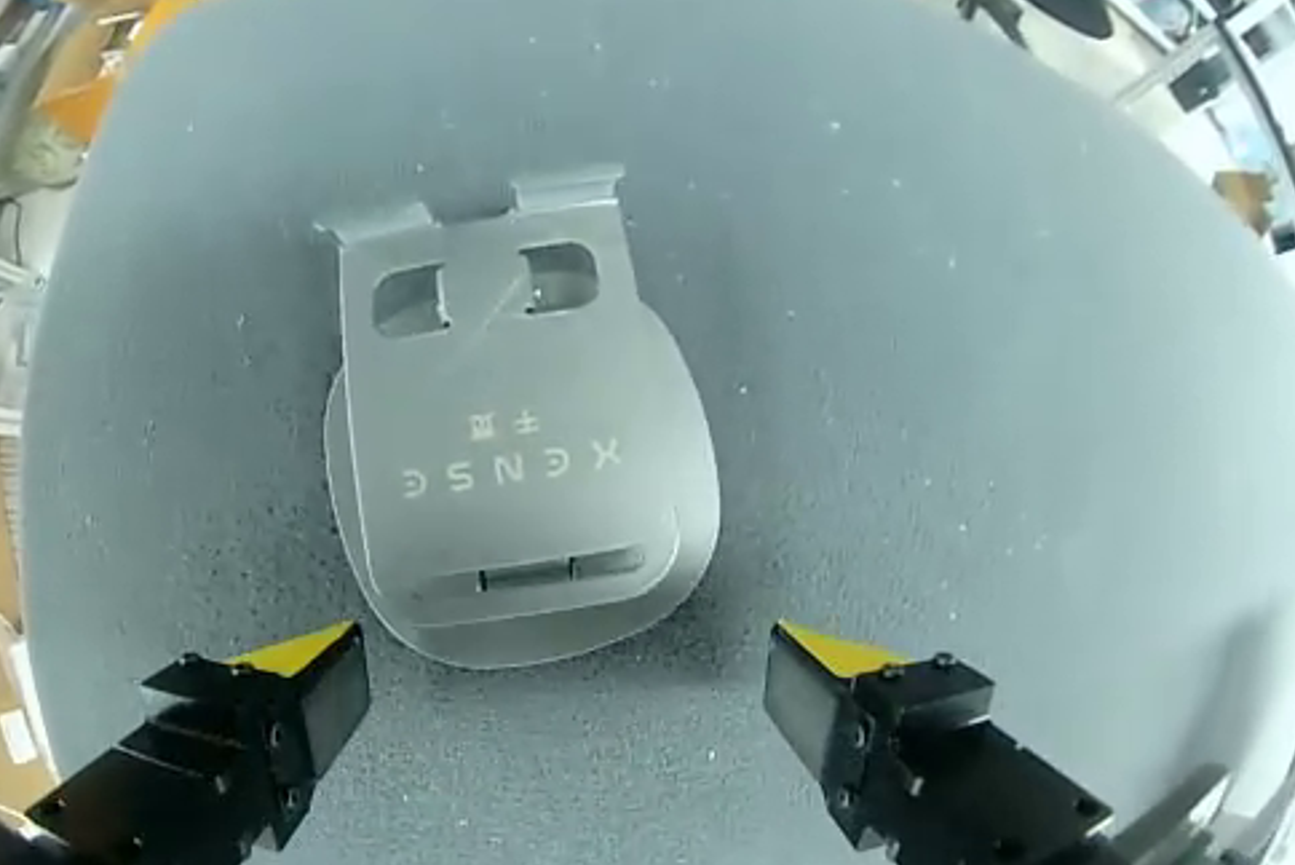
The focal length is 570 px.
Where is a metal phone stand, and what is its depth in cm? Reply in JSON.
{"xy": [517, 461], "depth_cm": 10.2}
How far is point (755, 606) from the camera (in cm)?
12.2
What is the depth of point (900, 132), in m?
0.133
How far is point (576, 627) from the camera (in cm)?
12.0
